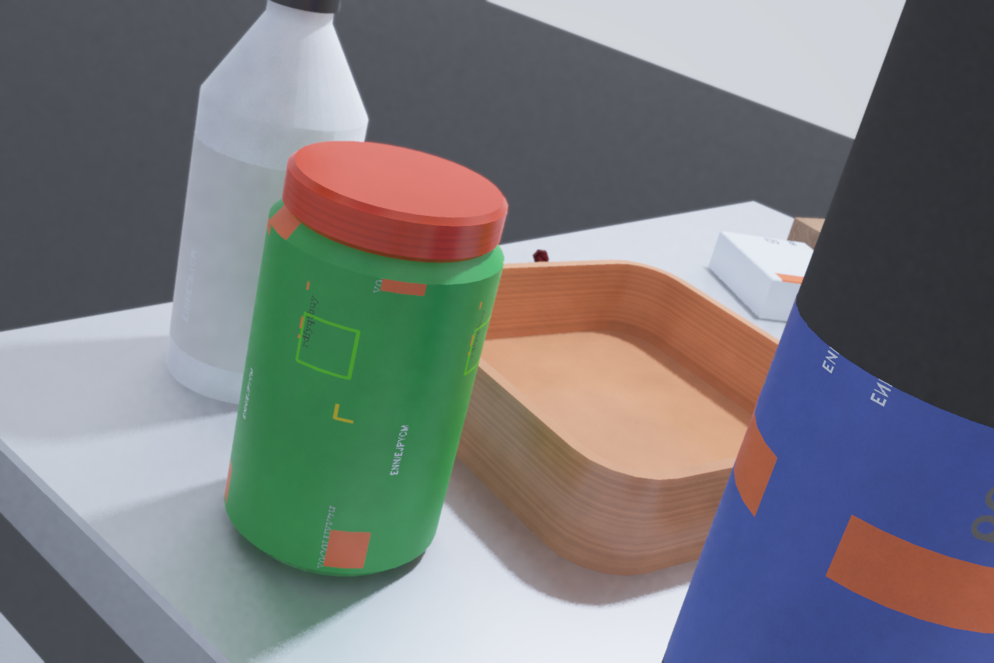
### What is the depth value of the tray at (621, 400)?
565 millimeters

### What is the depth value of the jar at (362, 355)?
352 millimeters

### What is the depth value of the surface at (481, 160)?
3453 millimeters

